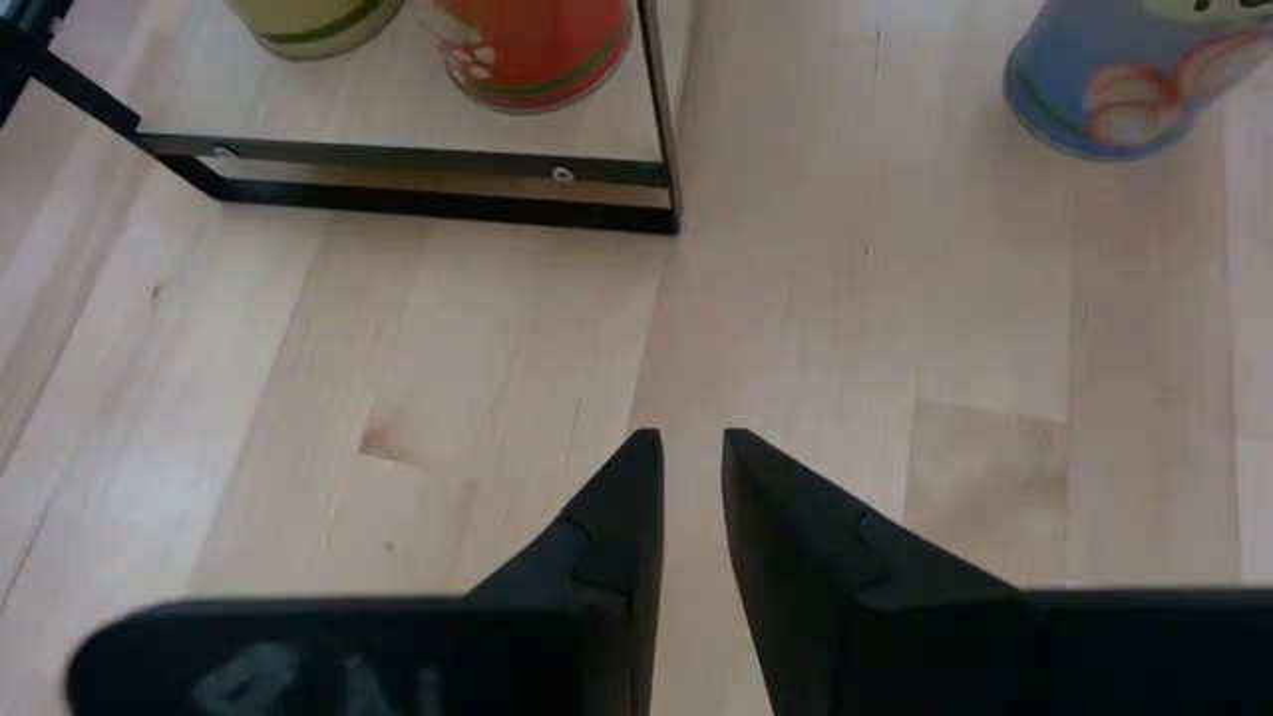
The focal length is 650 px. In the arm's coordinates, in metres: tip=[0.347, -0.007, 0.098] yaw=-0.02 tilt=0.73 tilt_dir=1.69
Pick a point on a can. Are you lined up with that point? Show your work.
Can: pixel (532, 50)
Where the gripper would land, going straight down: (710, 528)
Error right in the image ≈ -0.047 m
Error up in the image ≈ 0.130 m
Image right, in the arm's axes = (cos(yaw), sin(yaw)) = (cos(-0.02), sin(-0.02)) = (1.000, -0.020)
Image up, in the arm's axes = (-sin(yaw), cos(yaw)) = (0.020, 1.000)
Move = error right × image right + error up × image up = -0.047 × (1.000, -0.020) + 0.130 × (0.020, 1.000) = (-0.044, 0.131) m
Target = tip + move = (0.347, -0.007) + (-0.044, 0.131) = (0.303, 0.124) m
Length of the move = √((-0.044)² + 0.131²) = 0.138 m
Lined up (within 0.02 m)? 0.138 ≥ 0.02, so no
